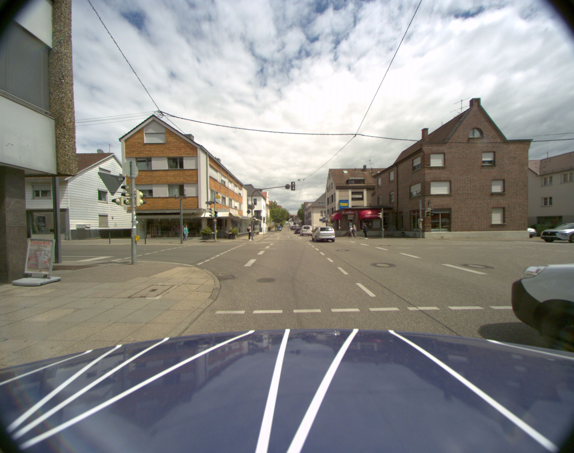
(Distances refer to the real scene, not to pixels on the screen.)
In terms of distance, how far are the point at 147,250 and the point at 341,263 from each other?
1250 cm

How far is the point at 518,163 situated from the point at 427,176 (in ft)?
30.8

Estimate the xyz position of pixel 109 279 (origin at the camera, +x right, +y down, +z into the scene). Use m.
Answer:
(-5.30, 1.50, 5.99)

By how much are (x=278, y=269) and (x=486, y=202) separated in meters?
25.4

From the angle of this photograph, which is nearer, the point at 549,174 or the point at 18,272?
the point at 18,272

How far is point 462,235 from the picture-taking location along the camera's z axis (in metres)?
21.1

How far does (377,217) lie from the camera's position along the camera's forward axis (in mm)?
27225

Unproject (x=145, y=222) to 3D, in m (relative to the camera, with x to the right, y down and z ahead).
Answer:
(-16.26, -0.71, 23.03)

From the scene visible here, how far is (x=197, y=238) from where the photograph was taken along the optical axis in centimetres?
2165

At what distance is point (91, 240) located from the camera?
2100 centimetres

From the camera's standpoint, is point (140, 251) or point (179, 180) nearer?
point (140, 251)

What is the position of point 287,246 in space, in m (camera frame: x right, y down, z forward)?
(-0.03, 1.41, 16.27)

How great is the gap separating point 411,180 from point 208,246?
23381 mm

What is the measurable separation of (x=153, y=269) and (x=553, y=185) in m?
42.8

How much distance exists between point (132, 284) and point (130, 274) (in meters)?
1.27

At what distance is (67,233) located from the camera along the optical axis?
1954 cm

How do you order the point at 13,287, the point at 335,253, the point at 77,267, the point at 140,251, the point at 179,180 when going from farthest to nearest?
the point at 179,180, the point at 140,251, the point at 335,253, the point at 77,267, the point at 13,287

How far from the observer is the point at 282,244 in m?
17.6

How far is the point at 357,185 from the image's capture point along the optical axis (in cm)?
4376

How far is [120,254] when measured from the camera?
11679 millimetres

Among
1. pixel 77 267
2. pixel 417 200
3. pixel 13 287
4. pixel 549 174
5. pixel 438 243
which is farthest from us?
pixel 549 174

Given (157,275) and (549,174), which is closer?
(157,275)

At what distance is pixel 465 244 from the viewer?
15.9 m
